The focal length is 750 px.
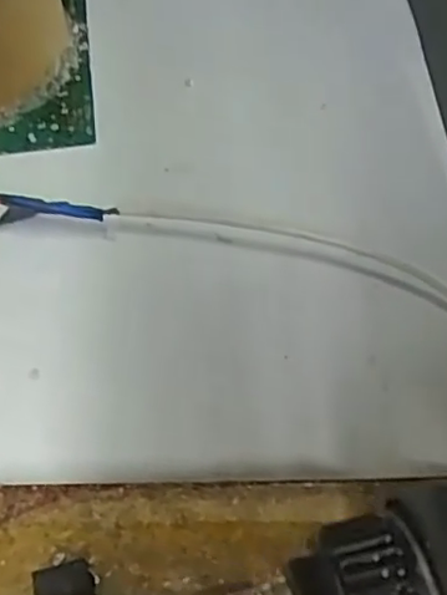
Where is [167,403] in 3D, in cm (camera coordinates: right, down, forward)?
(-1.9, 3.6, 24.9)

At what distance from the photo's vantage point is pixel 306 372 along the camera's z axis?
10.13 inches

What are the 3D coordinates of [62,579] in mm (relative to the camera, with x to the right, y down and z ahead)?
(-43, 76, 195)

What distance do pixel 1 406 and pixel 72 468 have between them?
1.39 inches

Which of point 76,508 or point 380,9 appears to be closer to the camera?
point 76,508

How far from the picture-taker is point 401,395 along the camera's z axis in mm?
250

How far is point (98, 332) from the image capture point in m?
0.27

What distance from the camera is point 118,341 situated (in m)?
0.27

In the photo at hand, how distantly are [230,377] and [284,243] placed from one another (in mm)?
61

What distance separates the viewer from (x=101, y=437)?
0.792 feet

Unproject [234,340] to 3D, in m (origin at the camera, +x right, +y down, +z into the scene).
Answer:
(0.004, 0.016, 0.265)

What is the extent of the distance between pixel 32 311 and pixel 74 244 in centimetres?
3.4

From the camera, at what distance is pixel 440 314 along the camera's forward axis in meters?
0.27

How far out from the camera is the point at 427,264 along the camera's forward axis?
28.4 centimetres

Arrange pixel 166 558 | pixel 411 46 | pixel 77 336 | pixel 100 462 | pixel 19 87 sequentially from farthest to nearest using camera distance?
pixel 411 46, pixel 19 87, pixel 77 336, pixel 100 462, pixel 166 558

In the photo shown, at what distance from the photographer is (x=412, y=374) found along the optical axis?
254 mm

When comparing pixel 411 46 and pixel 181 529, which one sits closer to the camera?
pixel 181 529

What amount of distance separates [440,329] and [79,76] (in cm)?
19.6

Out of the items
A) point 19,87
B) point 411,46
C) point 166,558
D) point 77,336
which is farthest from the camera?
point 411,46

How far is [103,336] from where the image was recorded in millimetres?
267

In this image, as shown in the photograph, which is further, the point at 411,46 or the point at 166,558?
the point at 411,46

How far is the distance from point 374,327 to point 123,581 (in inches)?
4.88

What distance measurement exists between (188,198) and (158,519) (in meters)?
0.14
